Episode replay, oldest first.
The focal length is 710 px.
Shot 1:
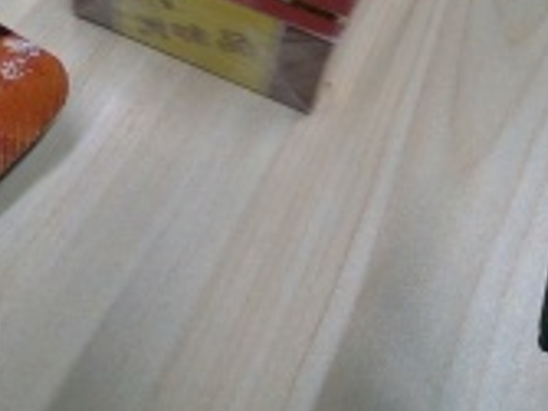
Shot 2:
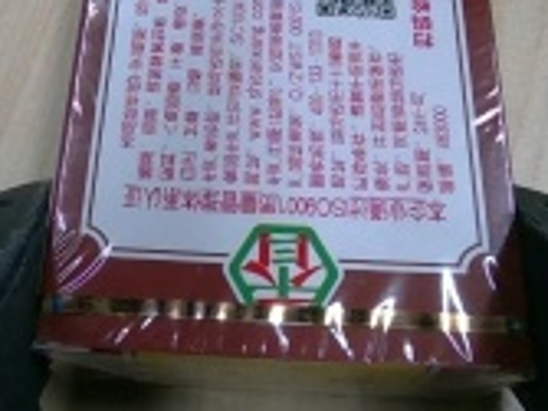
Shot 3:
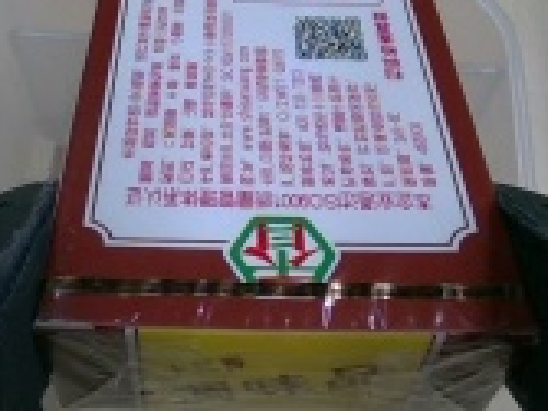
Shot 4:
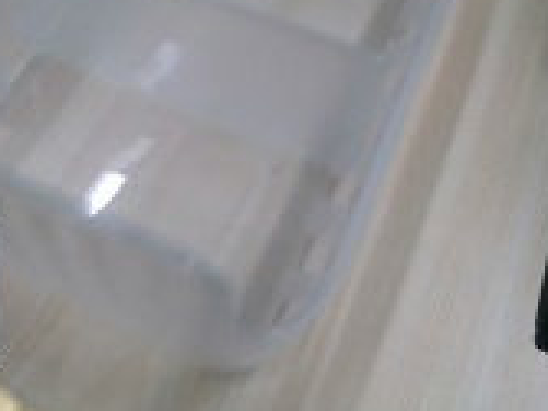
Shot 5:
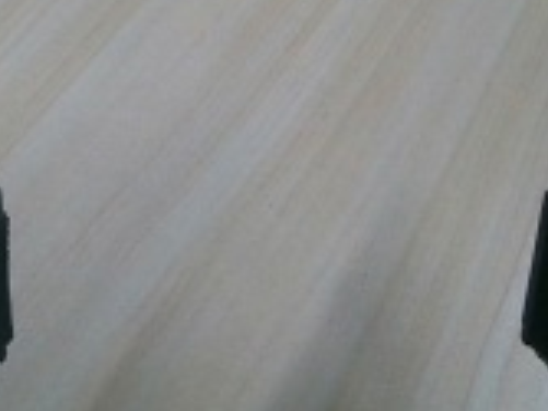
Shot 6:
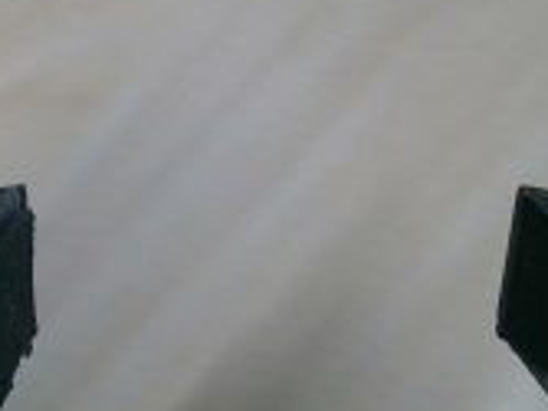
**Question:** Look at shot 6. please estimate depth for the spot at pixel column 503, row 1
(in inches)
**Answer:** approx. 8.3 inches

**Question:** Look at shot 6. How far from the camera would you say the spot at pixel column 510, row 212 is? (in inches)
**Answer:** approx. 7.0 inches

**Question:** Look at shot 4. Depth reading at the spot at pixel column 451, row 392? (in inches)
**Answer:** approx. 8.6 inches

